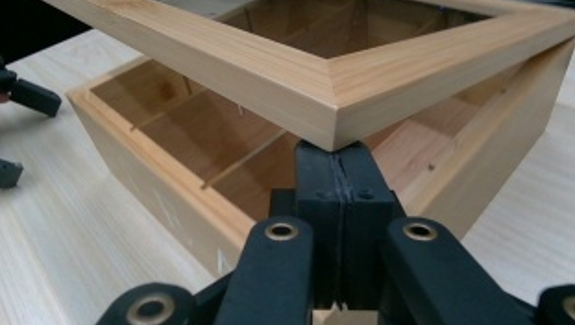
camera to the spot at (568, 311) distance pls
Close to 5 cm.
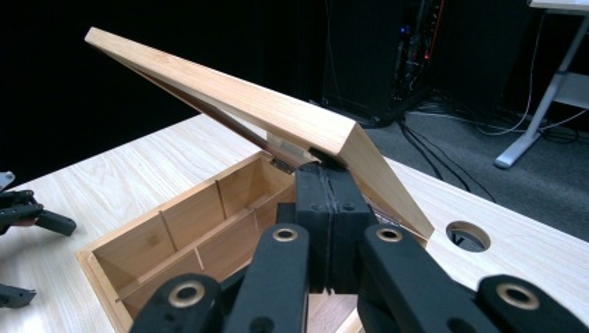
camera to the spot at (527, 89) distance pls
Close to 188 cm.
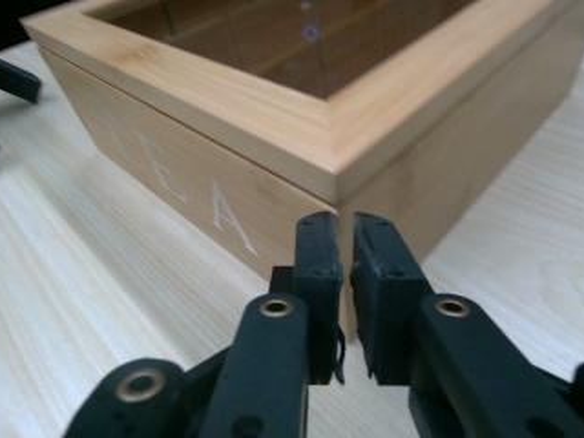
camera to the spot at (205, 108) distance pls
Close to 11 cm.
